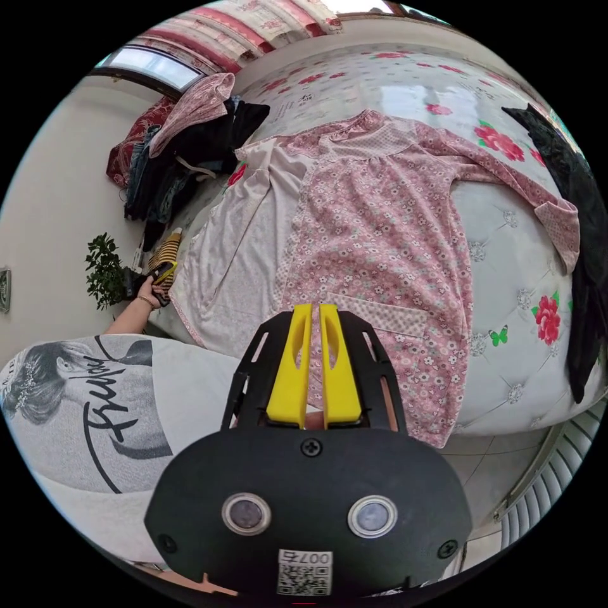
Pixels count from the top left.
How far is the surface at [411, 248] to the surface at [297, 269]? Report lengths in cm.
17.3 cm
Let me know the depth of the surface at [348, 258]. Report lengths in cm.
23.7 cm
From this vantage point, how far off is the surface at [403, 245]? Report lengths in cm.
20.4 cm
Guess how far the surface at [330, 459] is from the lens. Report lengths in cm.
4.0 cm
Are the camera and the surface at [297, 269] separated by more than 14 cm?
yes
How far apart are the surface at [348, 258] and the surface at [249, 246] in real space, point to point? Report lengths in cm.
21.9 cm
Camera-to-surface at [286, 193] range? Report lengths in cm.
31.8 cm
